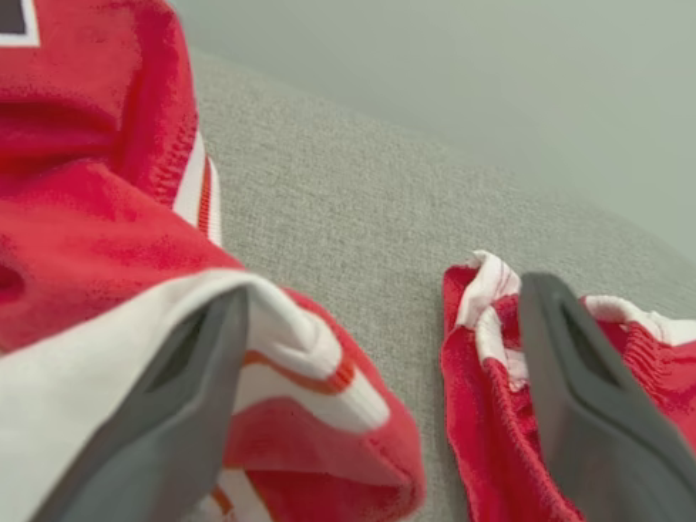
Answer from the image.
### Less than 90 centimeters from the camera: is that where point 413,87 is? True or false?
True

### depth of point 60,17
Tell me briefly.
The distance between the lens and point 60,17 is 13.9 centimeters.

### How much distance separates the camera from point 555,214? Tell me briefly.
The distance from the camera to point 555,214 is 36.7 centimeters.

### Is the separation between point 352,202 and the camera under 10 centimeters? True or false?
False

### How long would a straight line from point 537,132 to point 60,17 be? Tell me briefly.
The straight-line distance between point 537,132 and point 60,17 is 57.8 centimeters.

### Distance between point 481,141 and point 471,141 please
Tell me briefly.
The straight-line distance between point 481,141 and point 471,141 is 0.9 centimeters.

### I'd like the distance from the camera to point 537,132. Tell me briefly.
From the lens, point 537,132 is about 66.1 centimeters away.

